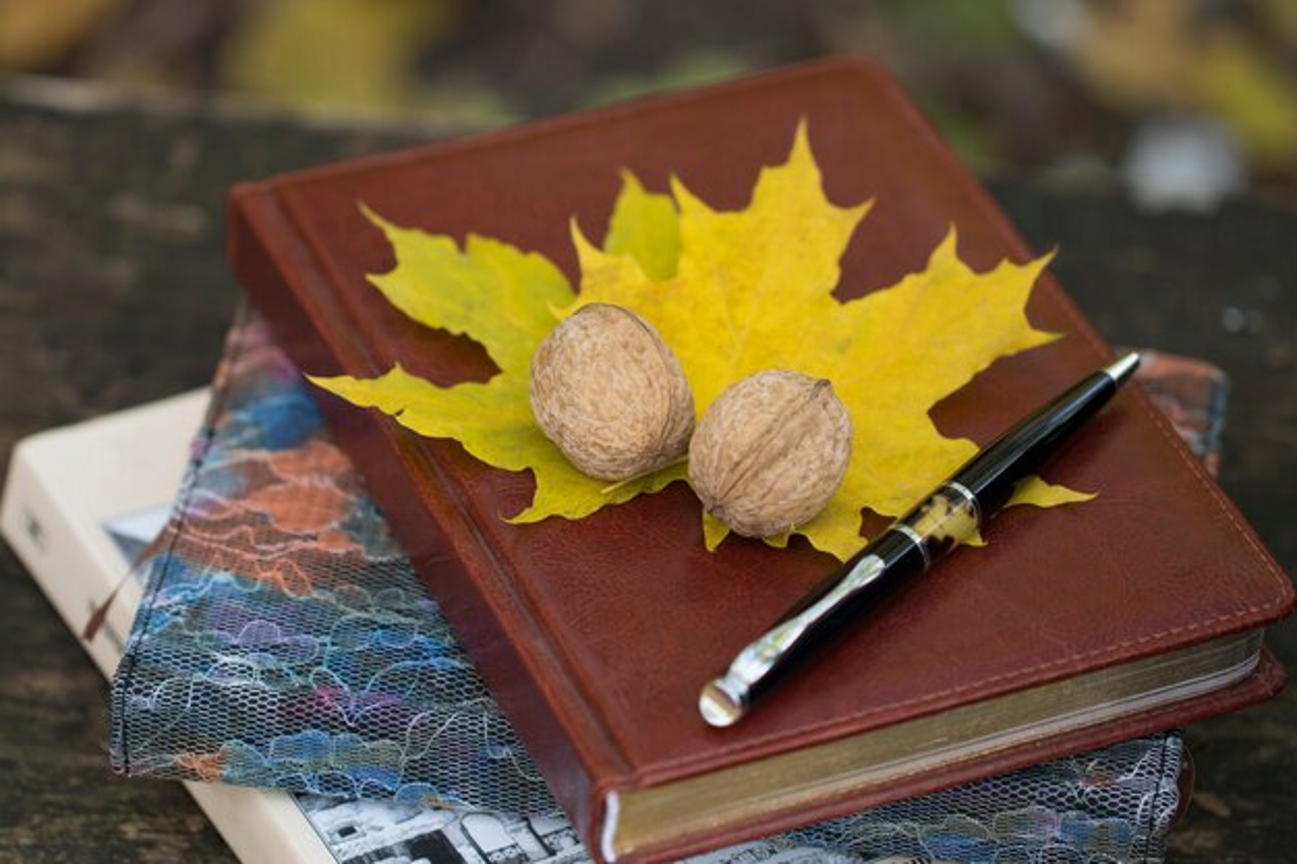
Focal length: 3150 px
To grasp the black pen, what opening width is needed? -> about 0.012 metres
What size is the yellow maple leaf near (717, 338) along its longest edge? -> about 0.175 metres
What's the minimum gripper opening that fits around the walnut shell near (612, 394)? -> about 0.034 metres
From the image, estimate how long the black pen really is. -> about 0.125 metres
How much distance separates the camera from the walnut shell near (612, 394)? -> about 0.705 metres
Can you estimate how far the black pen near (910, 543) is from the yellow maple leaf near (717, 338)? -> about 0.082 metres
